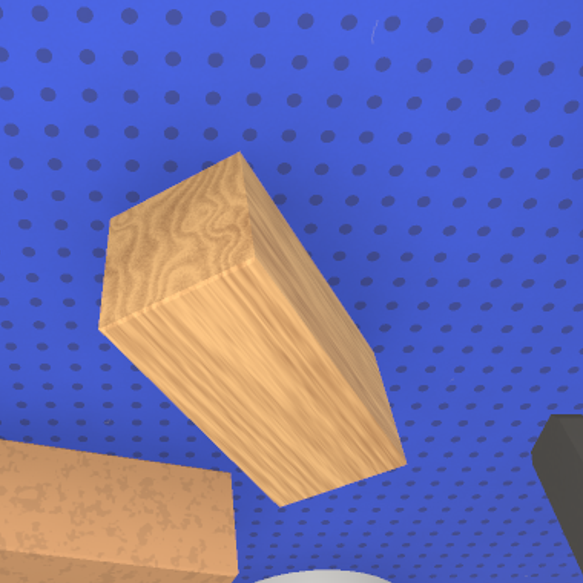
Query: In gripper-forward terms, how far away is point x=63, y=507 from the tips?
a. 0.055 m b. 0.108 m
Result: a
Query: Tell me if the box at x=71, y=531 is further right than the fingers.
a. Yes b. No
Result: b
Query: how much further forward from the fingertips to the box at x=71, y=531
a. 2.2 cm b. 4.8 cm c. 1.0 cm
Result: b
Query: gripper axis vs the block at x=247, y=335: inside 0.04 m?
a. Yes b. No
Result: a
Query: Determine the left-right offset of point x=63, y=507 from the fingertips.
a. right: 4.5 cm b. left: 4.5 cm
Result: b
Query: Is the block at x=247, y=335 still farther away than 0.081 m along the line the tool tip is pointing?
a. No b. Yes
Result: a
